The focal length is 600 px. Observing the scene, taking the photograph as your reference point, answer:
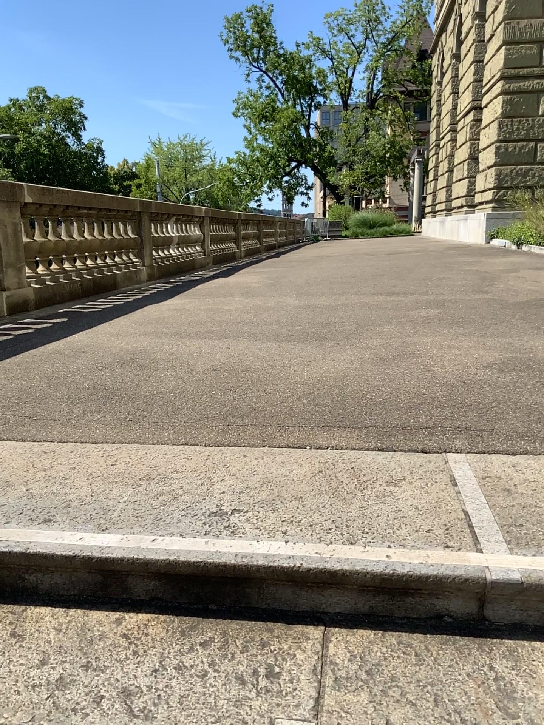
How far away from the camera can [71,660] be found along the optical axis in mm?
1190

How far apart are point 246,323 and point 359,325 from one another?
2.73 feet

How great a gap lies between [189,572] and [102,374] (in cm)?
171

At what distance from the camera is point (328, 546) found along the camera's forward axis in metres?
1.30

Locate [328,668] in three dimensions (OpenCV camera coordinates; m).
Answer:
(0.11, 0.60, 1.15)

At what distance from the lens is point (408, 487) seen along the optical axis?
158 cm

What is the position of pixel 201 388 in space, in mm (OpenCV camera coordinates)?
(-297, 143, 2570)

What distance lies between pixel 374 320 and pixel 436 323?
44 cm

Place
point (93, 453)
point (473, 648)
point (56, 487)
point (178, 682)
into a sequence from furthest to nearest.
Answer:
point (93, 453)
point (56, 487)
point (473, 648)
point (178, 682)

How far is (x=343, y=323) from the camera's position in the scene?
413cm

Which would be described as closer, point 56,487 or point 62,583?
point 62,583

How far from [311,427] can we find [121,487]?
67cm

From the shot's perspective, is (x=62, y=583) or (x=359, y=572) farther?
(x=62, y=583)

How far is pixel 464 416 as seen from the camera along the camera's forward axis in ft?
6.94

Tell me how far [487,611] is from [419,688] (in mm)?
248

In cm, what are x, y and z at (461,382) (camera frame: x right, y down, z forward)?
(81, 12, 256)

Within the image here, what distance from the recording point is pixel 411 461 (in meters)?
1.75

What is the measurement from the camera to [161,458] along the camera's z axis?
1.81 m

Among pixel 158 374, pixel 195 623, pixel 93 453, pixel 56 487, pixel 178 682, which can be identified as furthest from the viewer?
pixel 158 374

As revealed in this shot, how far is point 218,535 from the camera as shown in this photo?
4.46 ft

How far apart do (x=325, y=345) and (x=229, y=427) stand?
1.51 metres

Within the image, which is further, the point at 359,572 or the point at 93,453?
the point at 93,453

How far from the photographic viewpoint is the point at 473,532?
52.9 inches
